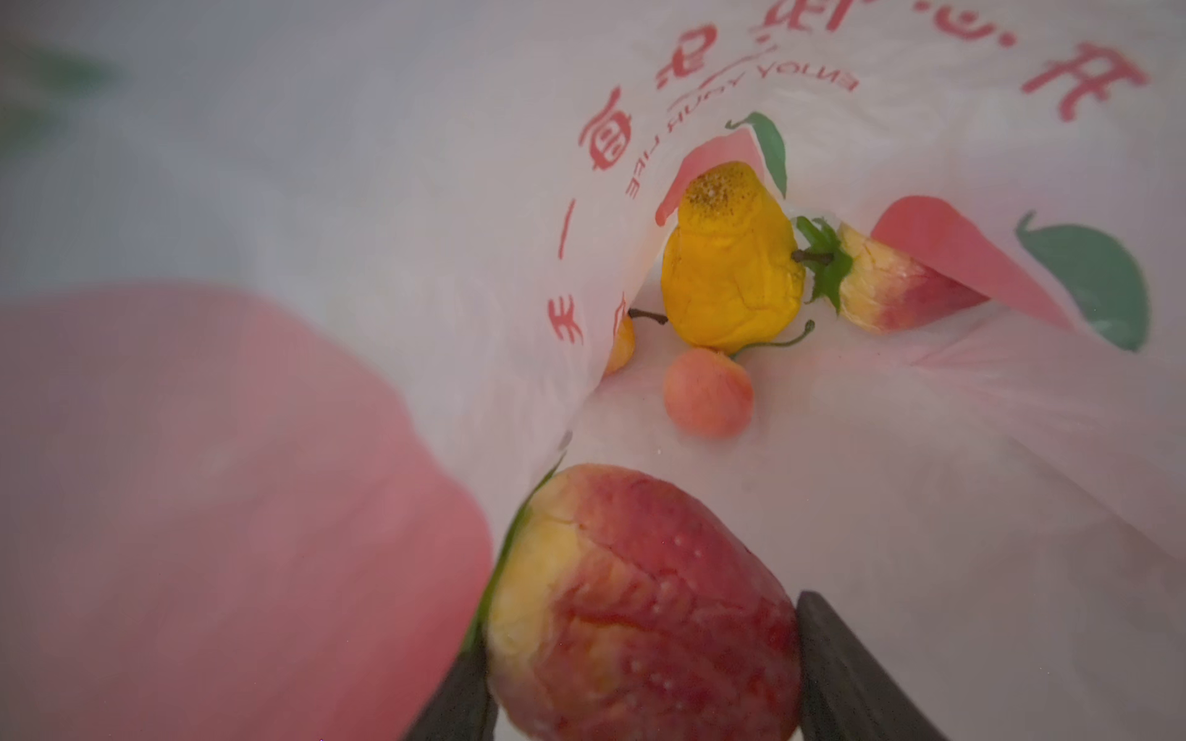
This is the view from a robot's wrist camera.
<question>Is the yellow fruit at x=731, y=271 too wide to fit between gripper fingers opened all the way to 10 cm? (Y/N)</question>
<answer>N</answer>
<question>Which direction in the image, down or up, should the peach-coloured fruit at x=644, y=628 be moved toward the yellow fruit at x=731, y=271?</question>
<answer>Up</answer>
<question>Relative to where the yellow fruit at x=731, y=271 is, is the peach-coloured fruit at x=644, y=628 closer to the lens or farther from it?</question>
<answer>Closer</answer>
